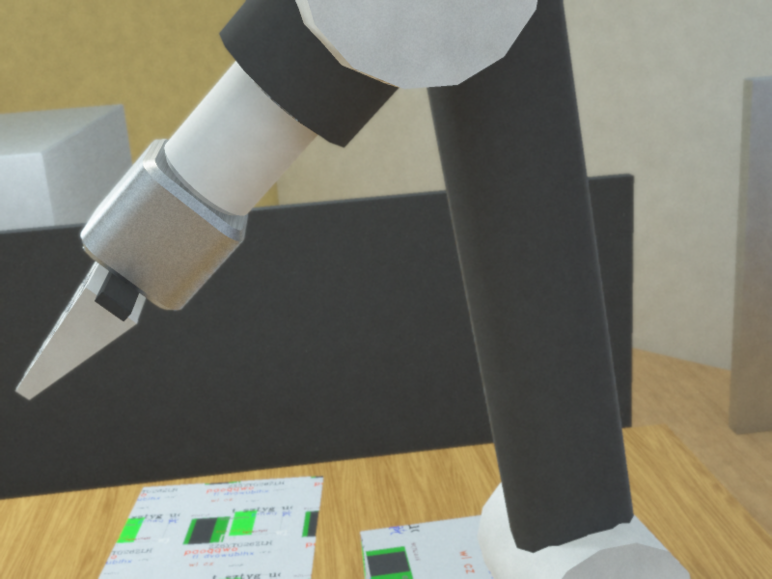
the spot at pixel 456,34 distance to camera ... 13.8 inches
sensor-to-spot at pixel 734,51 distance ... 121.3 inches
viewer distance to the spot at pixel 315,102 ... 14.7 inches
